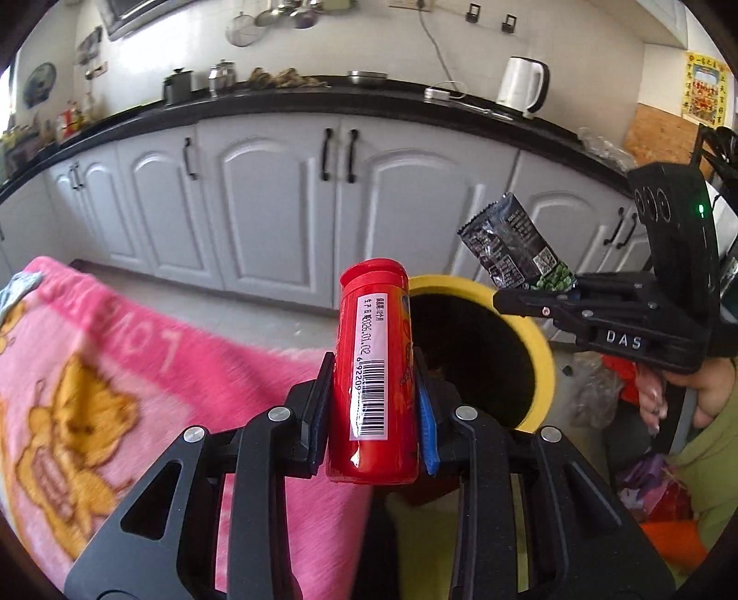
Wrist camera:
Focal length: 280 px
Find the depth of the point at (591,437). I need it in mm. The camera is 662 mm from the point at (591,437).
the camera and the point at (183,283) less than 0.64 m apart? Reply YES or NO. NO
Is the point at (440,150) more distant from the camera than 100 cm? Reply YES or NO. NO
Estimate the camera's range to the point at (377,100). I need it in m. Maybe 0.473 m.
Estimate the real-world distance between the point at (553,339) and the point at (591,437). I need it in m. About 0.406 m, straight-line.
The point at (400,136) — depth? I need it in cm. Its depth is about 53.3 cm.
